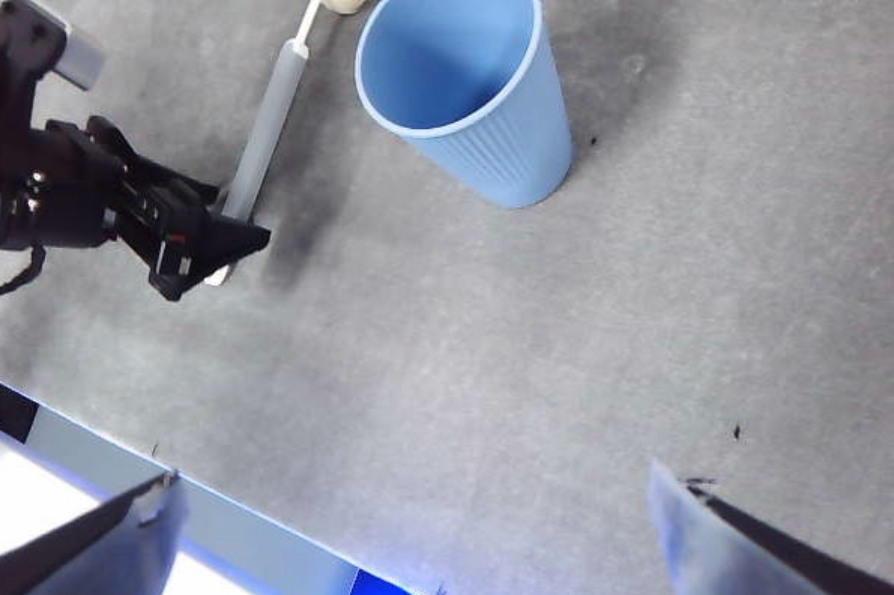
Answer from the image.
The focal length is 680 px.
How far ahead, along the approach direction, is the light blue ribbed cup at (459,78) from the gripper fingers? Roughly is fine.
roughly 26 centimetres
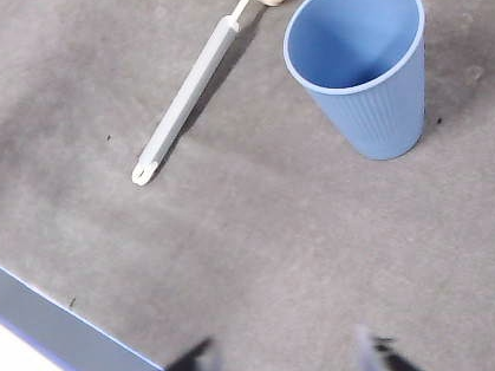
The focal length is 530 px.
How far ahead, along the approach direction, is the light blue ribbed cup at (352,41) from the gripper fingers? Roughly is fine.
roughly 28 centimetres
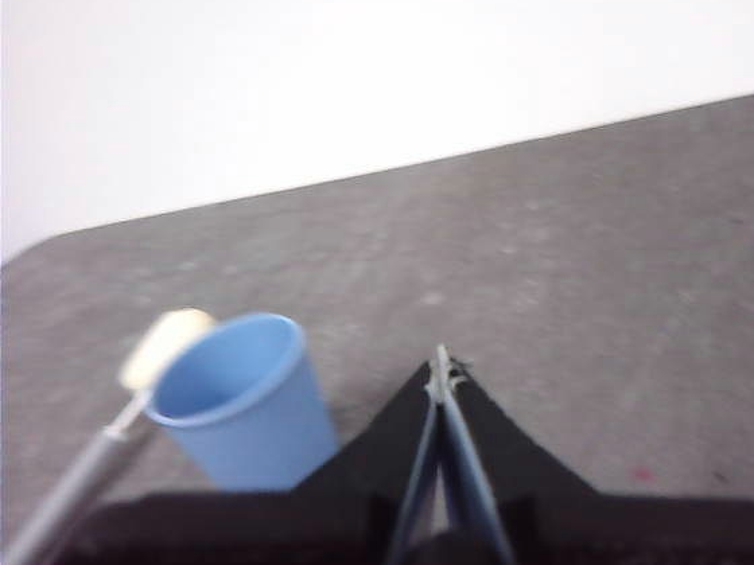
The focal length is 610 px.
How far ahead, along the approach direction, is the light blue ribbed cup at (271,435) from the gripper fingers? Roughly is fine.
roughly 13 centimetres
